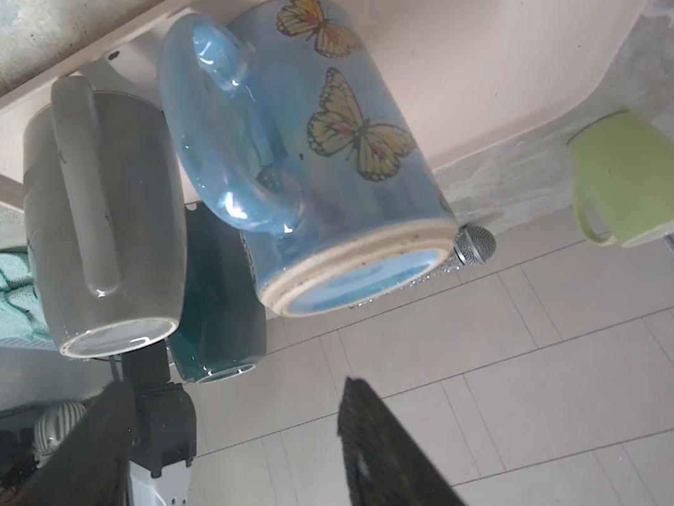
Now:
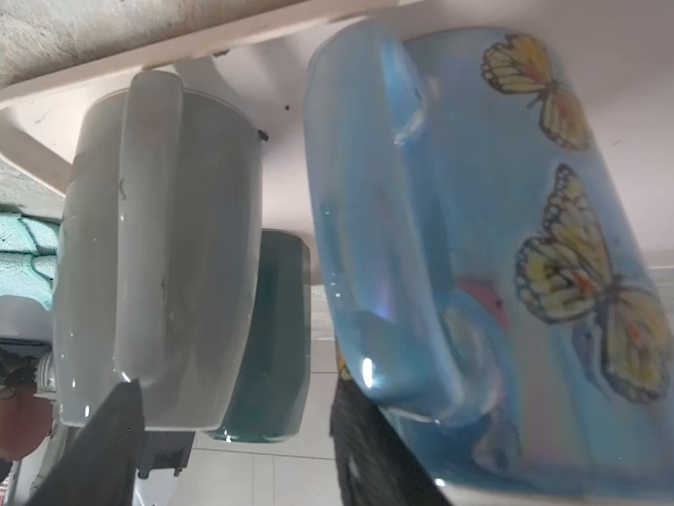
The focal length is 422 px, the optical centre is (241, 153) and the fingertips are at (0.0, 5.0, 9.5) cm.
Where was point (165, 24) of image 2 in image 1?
[67, 45]
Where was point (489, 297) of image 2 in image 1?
[297, 155]
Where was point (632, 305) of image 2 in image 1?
[376, 133]
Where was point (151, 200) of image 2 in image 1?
[82, 158]
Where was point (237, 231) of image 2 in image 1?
[159, 184]
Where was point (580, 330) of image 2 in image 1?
[345, 154]
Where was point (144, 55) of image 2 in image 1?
[57, 69]
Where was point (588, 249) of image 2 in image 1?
[347, 110]
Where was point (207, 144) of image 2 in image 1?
[122, 130]
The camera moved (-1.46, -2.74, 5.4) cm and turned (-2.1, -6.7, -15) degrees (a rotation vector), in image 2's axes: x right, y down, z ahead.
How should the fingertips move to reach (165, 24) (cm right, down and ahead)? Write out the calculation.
Same point in image 1: (67, 45)
Lens distortion: small
Corrected for the turn = (67, 45) rotated by (2.1, 6.7, 15) degrees = (155, -2)
Shift in y = -2 - 24 = -26 px
Pixels from centre = -2 - 153 = -155 px
Depth = (focal length * move down - pixels from centre * move ahead) / shift = (422 * (-2.74) - (-155) * 5.4) / (-26) = (-1156.28 - (-837)) / (-26) = -319.28 / (-26) = 12.3 cm
Right of the camera ≈ -2.3 cm
Down from the camera ≈ -3.6 cm
From the fingertips = (right, down, depth) - fingertips = (-2.3, -3.6, 12.3) - (0.0, 5.0, 9.5) = (-2.3, -8.6, 2.8) cm
Is that point where the fingertips would close? no
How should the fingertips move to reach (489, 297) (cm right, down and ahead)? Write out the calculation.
Same point in image 1: (297, 155)
Lens distortion: small
Corrected for the turn = (297, 155) rotated by (2.1, 6.7, 15) degrees = (347, 161)
Shift in x = 347 - 489 = -142 px
Pixels from centre = 347 - 241 = 106 px
Depth = (focal length * move right - pixels from centre * move ahead) / shift = (422 * (-1.46) - 106 * 5.4) / (-142) = (-616.12 - 572.4) / (-142) = -1188.52 / (-142) = 8.4 cm
Right of the camera ≈ 4.9 cm
Down from the camera ≈ 2.7 cm
From the fingertips = (right, down, depth) - fingertips = (4.9, 2.7, 8.4) - (0.0, 5.0, 9.5) = (4.9, -2.3, -1.1) cm
Is that point where the fingertips would close? no
